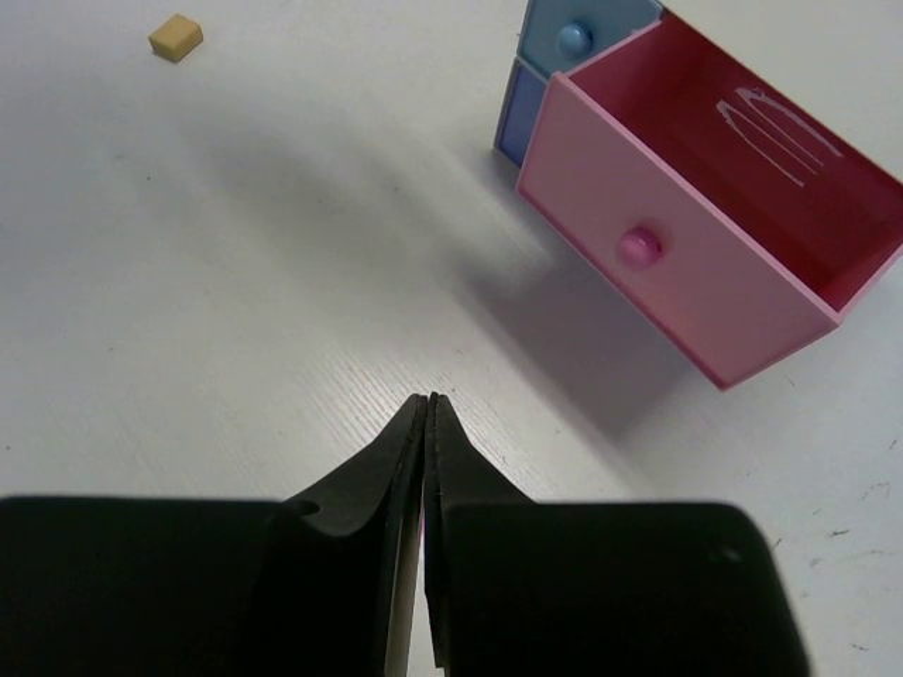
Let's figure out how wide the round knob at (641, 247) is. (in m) about 0.018 m
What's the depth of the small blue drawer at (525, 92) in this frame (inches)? about 14.0 in
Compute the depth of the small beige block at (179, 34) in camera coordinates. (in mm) about 409 mm
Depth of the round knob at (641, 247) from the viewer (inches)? about 9.5 in
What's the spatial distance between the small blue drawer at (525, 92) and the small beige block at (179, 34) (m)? about 0.266 m
